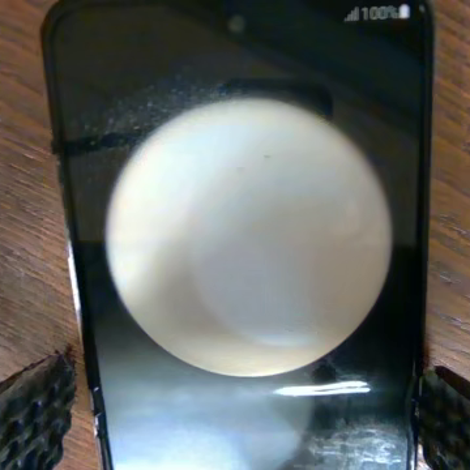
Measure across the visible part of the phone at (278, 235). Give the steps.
Physical size ≈ 7.3 cm
Edge pixels: (69, 235), (426, 235)
Size in the image = 426 − 69 = 357 px
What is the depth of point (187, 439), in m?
0.095
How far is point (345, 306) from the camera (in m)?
0.088
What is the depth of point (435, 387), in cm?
9.2
